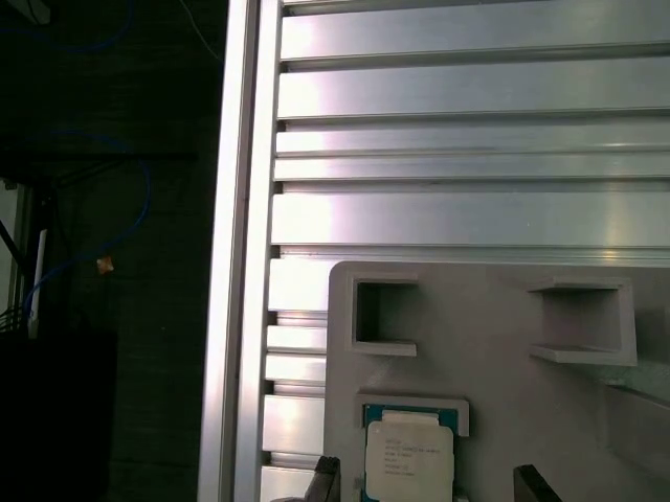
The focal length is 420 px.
Depth estimate for the spot at 526,33, please. About 24cm from the camera.
Is it the spot at 67,113 or the spot at 562,47 that's closer to the camera? The spot at 562,47 sits closer.
What's the depth of the spot at 314,258 in this frame? About 24cm from the camera.
Tell me how far into the scene the spot at 564,245 sits, measured from the camera. About 23cm from the camera.
What's the distance from my viewpoint to the spot at 214,473? Somewhere near 23cm.
Does the spot at 541,20 lie beyond 40cm of the camera? Write 1 for yes and 0 for no. 0
How far do you reckon the spot at 526,33 is from the spot at 562,47? I get 2cm.
